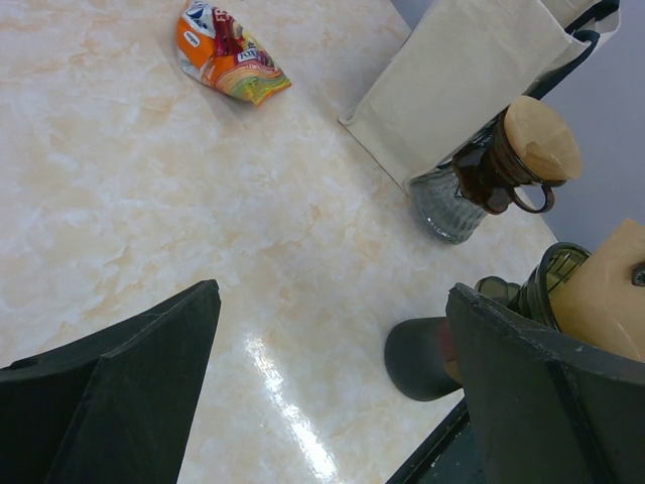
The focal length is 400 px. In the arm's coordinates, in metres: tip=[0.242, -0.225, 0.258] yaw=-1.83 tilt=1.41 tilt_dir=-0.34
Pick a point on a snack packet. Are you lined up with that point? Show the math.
Snack packet: pixel (220, 54)
Going straight down, the gripper lands at: (205, 389)
Offset right in the picture ≈ -0.052 m (as if seen from straight overhead; perspective puts the point's pixel right of the landing spot)
Offset up in the picture ≈ 0.342 m
Picture right, in the arm's axes = (cos(yaw), sin(yaw)) = (cos(-1.83), sin(-1.83)) = (-0.256, -0.967)
Picture up, in the arm's axes = (-sin(yaw), cos(yaw)) = (0.967, -0.256)
Move = offset right * picture right + offset up * picture up = -0.052 * (-0.256, -0.967) + 0.342 * (0.967, -0.256) = (0.344, -0.037) m
Goal = tip + move = (0.242, -0.225) + (0.344, -0.037) = (0.586, -0.262) m
Distance to move = sqrt(0.344^2 + (-0.037)^2) = 0.346 m
Lined up (within 0.02 m)? 0.346 >= 0.02, so no
